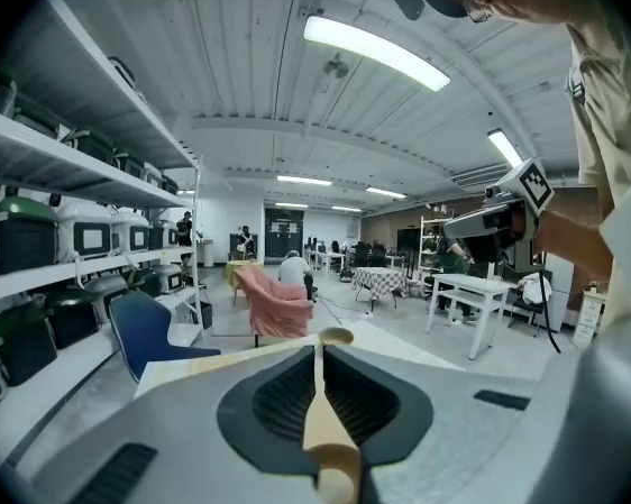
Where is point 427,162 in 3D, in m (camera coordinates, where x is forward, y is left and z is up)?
(2.930, -2.287, 1.893)

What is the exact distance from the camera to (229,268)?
2.713 meters

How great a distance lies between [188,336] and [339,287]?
10.952 feet

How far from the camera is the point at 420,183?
4.054 m

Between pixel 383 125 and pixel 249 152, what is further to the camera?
pixel 249 152

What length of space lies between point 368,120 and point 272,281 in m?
2.601

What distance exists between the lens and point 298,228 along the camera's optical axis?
5.373 meters

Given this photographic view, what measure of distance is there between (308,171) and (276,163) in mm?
833

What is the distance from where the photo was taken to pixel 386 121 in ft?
6.738

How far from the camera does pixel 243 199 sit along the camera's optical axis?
4930 mm

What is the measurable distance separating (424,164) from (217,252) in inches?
231.96

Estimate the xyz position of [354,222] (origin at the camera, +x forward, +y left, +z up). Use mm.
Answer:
(5589, -1295, 990)

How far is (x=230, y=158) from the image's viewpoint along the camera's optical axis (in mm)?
3367

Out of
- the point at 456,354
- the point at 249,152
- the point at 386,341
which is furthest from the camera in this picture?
the point at 249,152

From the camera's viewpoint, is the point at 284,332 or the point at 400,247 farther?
the point at 400,247

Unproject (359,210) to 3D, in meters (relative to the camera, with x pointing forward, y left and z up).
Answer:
(5.304, -1.418, 1.348)

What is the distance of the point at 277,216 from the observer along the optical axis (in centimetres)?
528.0

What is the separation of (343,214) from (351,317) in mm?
3768

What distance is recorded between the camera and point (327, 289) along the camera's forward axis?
157.24 inches

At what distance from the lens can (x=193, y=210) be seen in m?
1.503

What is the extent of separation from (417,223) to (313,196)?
3528 mm

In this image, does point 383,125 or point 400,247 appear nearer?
point 383,125

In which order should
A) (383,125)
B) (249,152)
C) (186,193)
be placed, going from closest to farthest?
(383,125) → (249,152) → (186,193)
